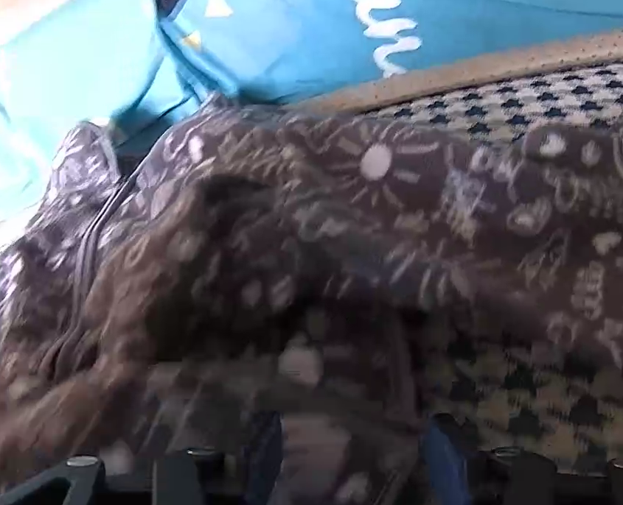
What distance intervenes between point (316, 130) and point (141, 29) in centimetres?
23.2

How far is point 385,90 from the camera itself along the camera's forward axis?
39.7cm

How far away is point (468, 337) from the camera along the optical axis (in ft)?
0.779

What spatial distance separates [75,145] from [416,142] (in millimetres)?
281

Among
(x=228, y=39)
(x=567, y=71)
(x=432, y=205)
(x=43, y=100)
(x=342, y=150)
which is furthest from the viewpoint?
(x=43, y=100)

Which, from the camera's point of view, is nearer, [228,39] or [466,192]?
[466,192]

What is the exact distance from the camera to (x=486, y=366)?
0.732 ft

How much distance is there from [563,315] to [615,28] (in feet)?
0.919

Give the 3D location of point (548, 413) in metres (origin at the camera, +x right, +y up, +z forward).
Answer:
(0.093, -0.063, 0.196)

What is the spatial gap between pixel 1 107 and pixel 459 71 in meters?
0.429

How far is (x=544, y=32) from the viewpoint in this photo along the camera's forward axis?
1.202ft

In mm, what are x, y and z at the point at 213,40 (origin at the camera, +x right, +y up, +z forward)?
(-81, 171, 417)

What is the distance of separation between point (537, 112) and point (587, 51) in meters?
0.086

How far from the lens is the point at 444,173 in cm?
24.5

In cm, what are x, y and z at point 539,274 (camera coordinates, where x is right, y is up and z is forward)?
(9.6, -0.8, 21.8)

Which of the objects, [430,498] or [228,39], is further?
[228,39]

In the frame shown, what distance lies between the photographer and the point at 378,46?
402mm

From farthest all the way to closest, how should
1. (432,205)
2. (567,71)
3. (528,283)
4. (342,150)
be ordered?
(567,71), (342,150), (432,205), (528,283)

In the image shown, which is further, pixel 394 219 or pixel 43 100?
pixel 43 100

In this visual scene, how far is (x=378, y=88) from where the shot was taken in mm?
402

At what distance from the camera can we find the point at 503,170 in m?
0.231

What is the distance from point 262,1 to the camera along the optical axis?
398mm

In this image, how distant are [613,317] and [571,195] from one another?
0.187 ft
